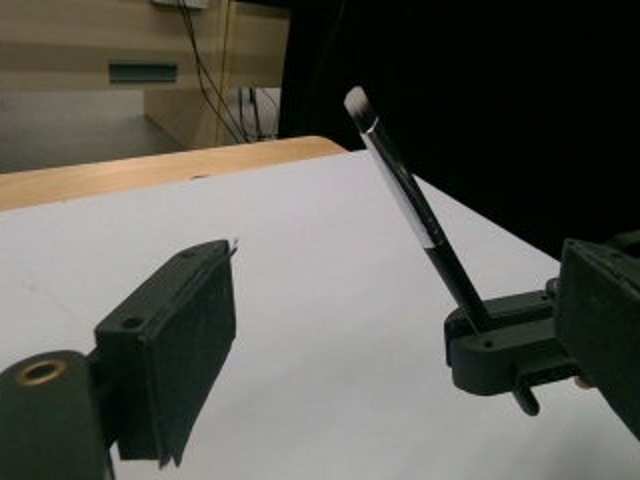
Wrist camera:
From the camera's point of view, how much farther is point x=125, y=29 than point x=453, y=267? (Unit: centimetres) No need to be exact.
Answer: 118 cm
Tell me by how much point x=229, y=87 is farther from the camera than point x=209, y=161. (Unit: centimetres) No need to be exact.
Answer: 111 cm
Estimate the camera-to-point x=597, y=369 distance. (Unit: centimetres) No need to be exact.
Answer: 8 cm
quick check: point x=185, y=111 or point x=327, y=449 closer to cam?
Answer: Point x=327, y=449
